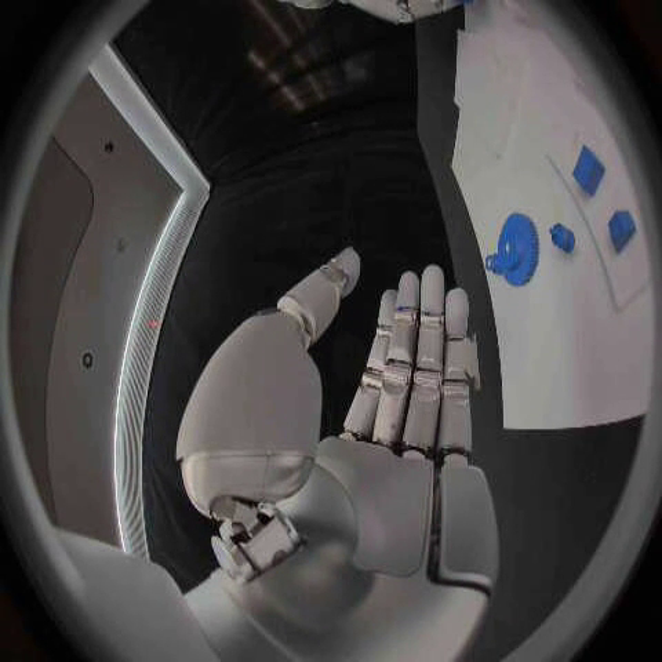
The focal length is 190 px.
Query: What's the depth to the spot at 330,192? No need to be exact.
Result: Somewhere near 86 centimetres.
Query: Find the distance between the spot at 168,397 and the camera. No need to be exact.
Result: 88 centimetres from the camera.
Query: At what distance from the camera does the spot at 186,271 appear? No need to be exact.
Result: It's 109 centimetres away.
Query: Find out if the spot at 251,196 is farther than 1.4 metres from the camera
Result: no
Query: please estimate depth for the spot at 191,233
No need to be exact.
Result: It's roughly 119 centimetres from the lens.
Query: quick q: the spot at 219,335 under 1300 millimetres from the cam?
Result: yes
